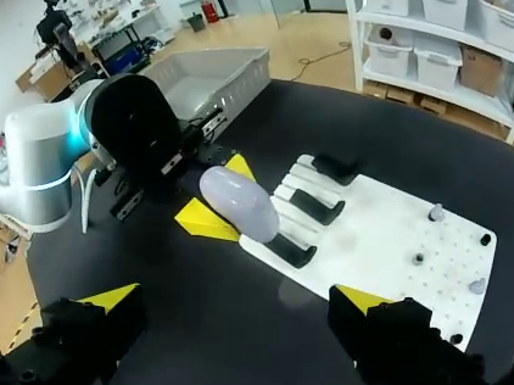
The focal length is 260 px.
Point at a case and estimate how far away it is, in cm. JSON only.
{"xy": [238, 204], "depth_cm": 14.0}
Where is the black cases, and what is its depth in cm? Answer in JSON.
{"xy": [292, 250], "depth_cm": 26.2}
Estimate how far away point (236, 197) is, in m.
0.140
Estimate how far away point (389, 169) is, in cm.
30.7
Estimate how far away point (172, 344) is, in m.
0.265
